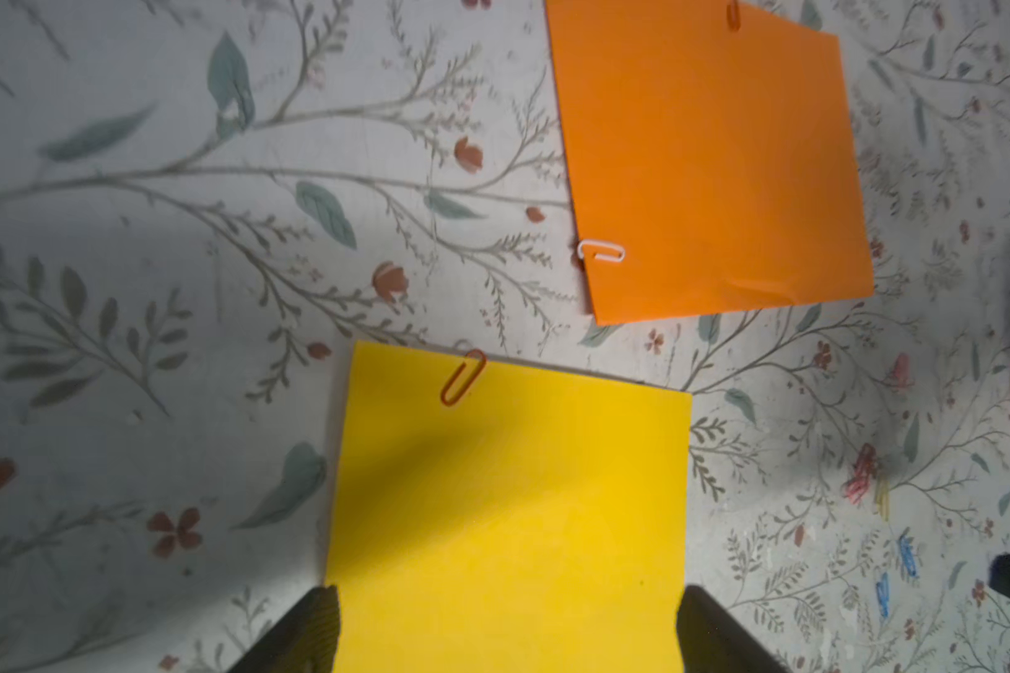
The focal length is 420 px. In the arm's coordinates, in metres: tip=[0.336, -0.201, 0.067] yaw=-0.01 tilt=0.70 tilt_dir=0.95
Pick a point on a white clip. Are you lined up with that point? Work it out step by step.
White clip: at (612, 246)
Spot straight below the gripper: (438, 543)
Gap right in the image ≈ 0.070 m
Gap up in the image ≈ 0.104 m
Image right, in the arm's axes = (cos(yaw), sin(yaw)) = (cos(-0.01), sin(-0.01)) = (1.000, -0.010)
Image up, in the arm's axes = (-sin(yaw), cos(yaw)) = (0.010, 1.000)
Move = gap right × image right + gap up × image up = 0.070 × (1.000, -0.010) + 0.104 × (0.010, 1.000) = (0.071, 0.103) m
Goal = tip + move = (0.336, -0.201) + (0.071, 0.103) = (0.407, -0.098) m
Length of the move = √(0.071² + 0.103²) = 0.125 m
Lined up (within 0.02 m)? 0.125 ≥ 0.02, so no
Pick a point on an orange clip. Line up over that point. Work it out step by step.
Orange clip: at (472, 354)
Spot straight below the gripper: (438, 543)
Gap right in the image ≈ 0.011 m
Gap up in the image ≈ 0.060 m
Image right, in the arm's axes = (cos(yaw), sin(yaw)) = (cos(-0.01), sin(-0.01)) = (1.000, -0.010)
Image up, in the arm's axes = (-sin(yaw), cos(yaw)) = (0.010, 1.000)
Move = gap right × image right + gap up × image up = 0.011 × (1.000, -0.010) + 0.060 × (0.010, 1.000) = (0.012, 0.060) m
Goal = tip + move = (0.336, -0.201) + (0.012, 0.060) = (0.348, -0.141) m
Length of the move = √(0.012² + 0.060²) = 0.061 m
Already lined up (within 0.02 m)? 0.061 ≥ 0.02, so no
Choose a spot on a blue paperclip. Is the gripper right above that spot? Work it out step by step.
Blue paperclip: at (881, 586)
Spot straight below the gripper: (438, 543)
Gap right in the image ≈ 0.274 m
Gap up in the image ≈ -0.059 m
Image right, in the arm's axes = (cos(yaw), sin(yaw)) = (cos(-0.01), sin(-0.01)) = (1.000, -0.010)
Image up, in the arm's axes = (-sin(yaw), cos(yaw)) = (0.010, 1.000)
Move = gap right × image right + gap up × image up = 0.274 × (1.000, -0.010) + (-0.059) × (0.010, 1.000) = (0.273, -0.062) m
Goal = tip + move = (0.336, -0.201) + (0.273, -0.062) = (0.609, -0.263) m
Length of the move = √(0.273² + (-0.062)²) = 0.280 m
Lined up (within 0.02 m)? 0.280 ≥ 0.02, so no
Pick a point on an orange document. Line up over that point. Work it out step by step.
Orange document: at (708, 114)
Spot straight below the gripper: (438, 543)
Gap right in the image ≈ 0.132 m
Gap up in the image ≈ 0.175 m
Image right, in the arm's axes = (cos(yaw), sin(yaw)) = (cos(-0.01), sin(-0.01)) = (1.000, -0.010)
Image up, in the arm's axes = (-sin(yaw), cos(yaw)) = (0.010, 1.000)
Move = gap right × image right + gap up × image up = 0.132 × (1.000, -0.010) + 0.175 × (0.010, 1.000) = (0.134, 0.174) m
Goal = tip + move = (0.336, -0.201) + (0.134, 0.174) = (0.470, -0.027) m
Length of the move = √(0.134² + 0.174²) = 0.220 m
Already lined up (within 0.02 m)? 0.220 ≥ 0.02, so no
